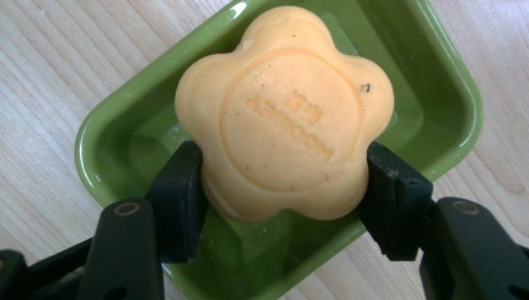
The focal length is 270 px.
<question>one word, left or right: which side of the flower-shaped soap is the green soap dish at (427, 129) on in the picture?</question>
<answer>right</answer>
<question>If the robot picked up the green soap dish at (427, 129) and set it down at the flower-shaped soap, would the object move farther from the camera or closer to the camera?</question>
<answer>closer</answer>
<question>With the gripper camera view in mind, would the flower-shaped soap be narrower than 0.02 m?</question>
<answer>no</answer>
